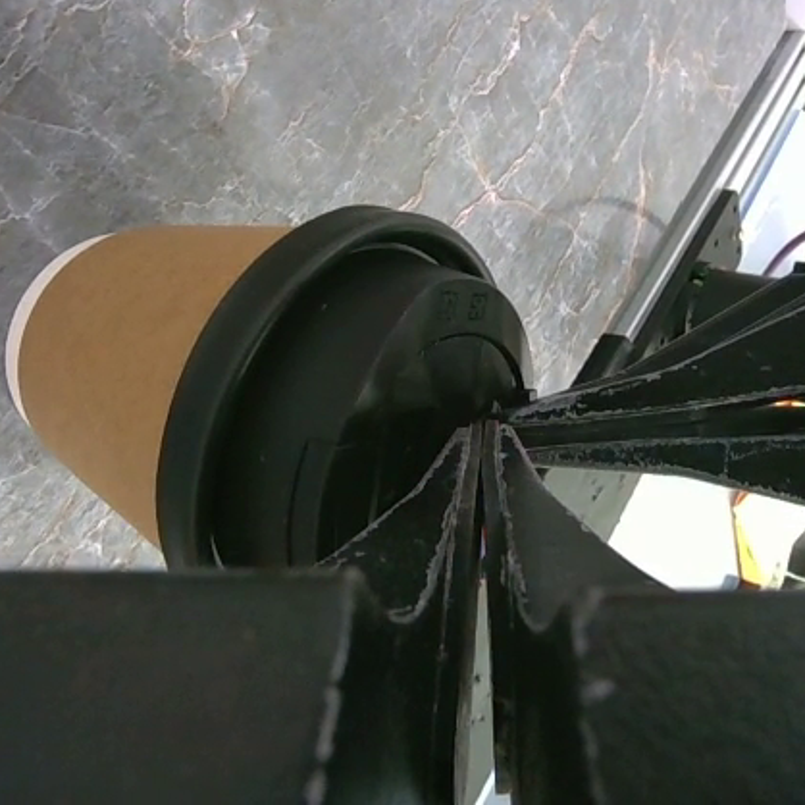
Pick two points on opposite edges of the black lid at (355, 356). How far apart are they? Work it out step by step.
Real size ≈ 7.8 cm
Edge pixels: (158, 521), (477, 254)
Size in pixels = sqrt((477 - 158)^2 + (521 - 254)^2) = 416 px
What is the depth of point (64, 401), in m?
0.14
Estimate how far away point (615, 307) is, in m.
0.45
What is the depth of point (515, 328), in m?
0.16
